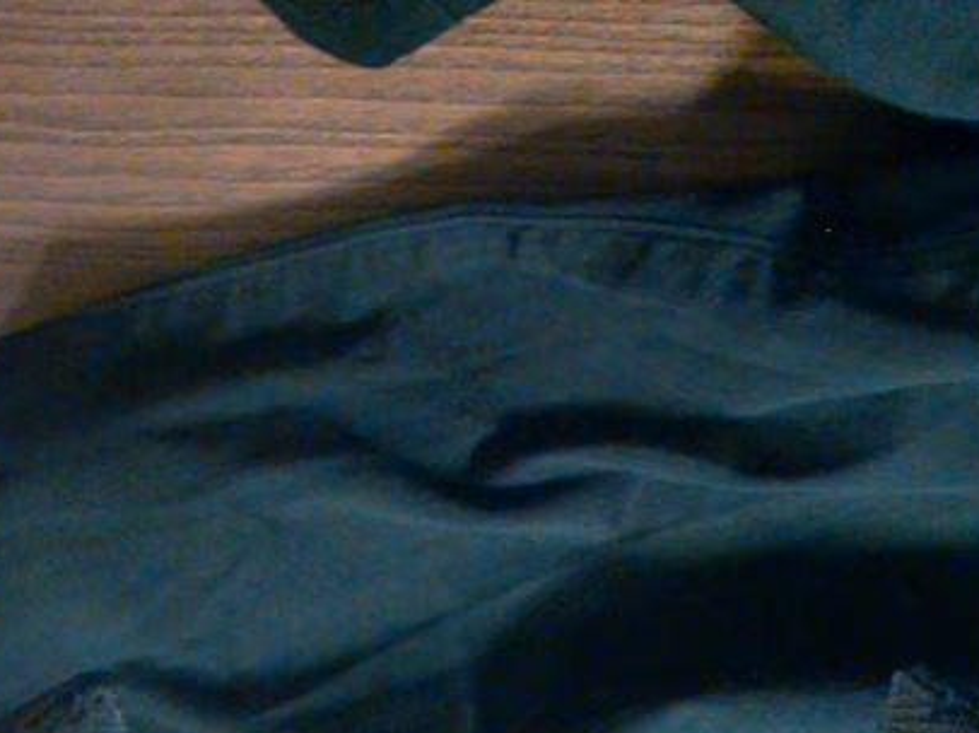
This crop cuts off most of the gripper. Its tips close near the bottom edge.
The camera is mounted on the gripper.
Judging by the wrist camera, the tool tip reaches alignment with the black cloth near (958, 59) by moving up.
The axial distance from the jaws to the black cloth near (958, 59) is 116 millimetres.
Relative to the jaws, the side-to-side position of the black cloth near (958, 59) is 97 millimetres right.
Distance from the claw tips to the black garment near (502, 497) is estimated at 108 millimetres.
